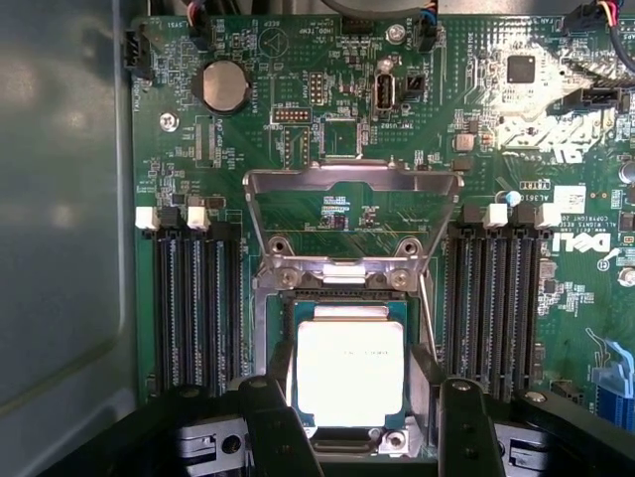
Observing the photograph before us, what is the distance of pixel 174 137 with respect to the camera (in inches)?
6.47

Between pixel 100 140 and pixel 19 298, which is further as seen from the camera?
pixel 100 140

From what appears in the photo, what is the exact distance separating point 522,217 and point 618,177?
0.054 metres

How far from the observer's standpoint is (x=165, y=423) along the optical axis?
8.9 centimetres

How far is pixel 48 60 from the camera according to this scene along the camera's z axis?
119 millimetres

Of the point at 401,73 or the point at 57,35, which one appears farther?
the point at 401,73

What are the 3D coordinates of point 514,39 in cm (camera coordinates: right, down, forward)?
(8.0, -8.3, 15.7)

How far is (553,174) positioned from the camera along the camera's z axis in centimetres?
16.1

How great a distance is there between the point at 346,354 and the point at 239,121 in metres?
0.103

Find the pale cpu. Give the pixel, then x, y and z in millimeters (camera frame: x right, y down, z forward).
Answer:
(349, 369), at (12, 46, 144)

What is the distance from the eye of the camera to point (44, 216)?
0.118m

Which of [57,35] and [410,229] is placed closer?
[57,35]

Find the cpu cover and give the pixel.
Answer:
[319, 179]

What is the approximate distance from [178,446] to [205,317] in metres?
0.079

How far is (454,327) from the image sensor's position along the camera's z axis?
16.4 cm

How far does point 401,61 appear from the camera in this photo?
0.159m

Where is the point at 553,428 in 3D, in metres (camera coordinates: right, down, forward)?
(0.055, 0.043, 0.090)

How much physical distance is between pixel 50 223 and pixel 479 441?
13.2 centimetres

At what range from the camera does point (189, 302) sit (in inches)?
6.54
